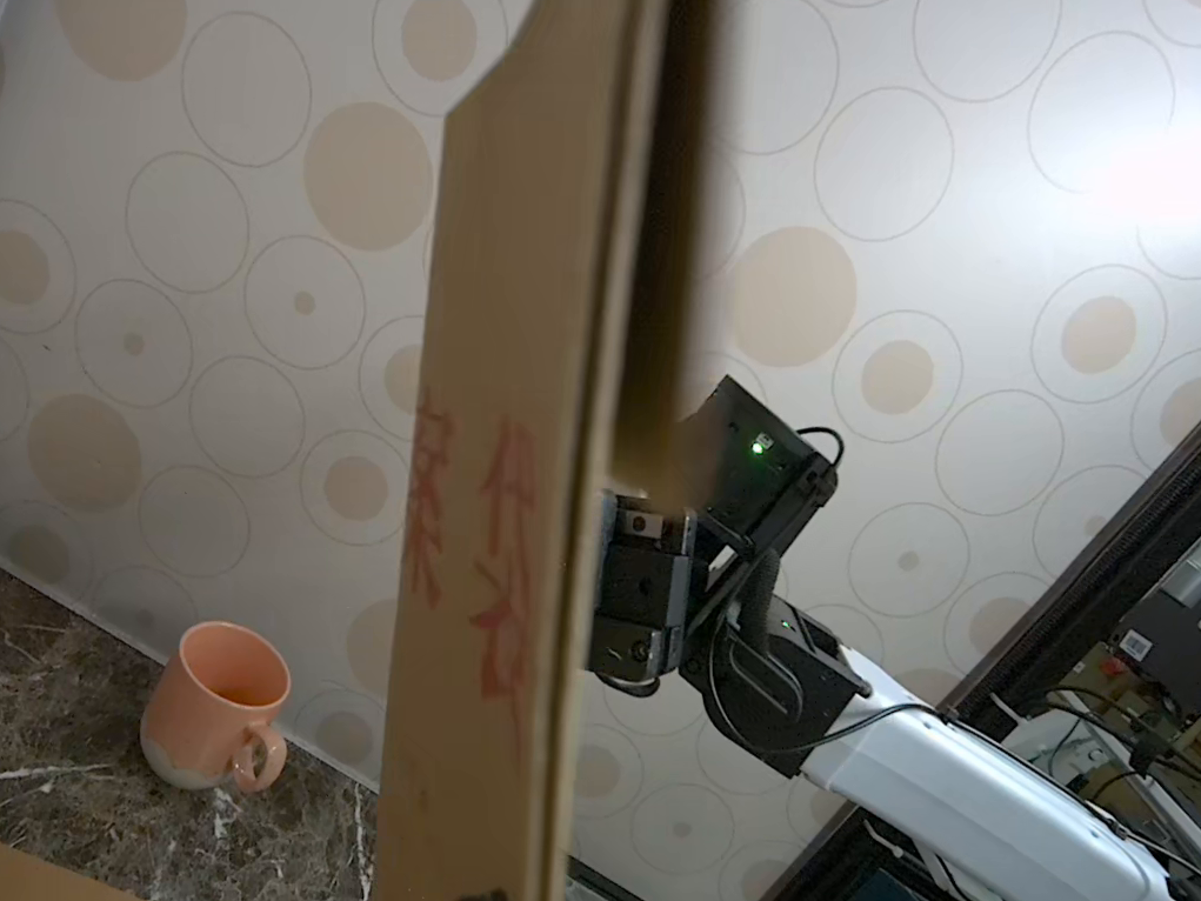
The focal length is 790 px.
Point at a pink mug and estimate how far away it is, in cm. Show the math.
Position in the image: (201, 755)
Opposite edges: (148, 702), (280, 709)
Span in the image = √((280 - 148)² + (709 - 702)²) = 132 px
Actual span ≈ 10.1 cm
Depth = focal length · actual span / span in the image = 790 · 10.1 / 132 = 60.4 cm
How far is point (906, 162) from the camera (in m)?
0.620
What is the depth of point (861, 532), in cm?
70.8
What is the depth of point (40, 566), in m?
0.760
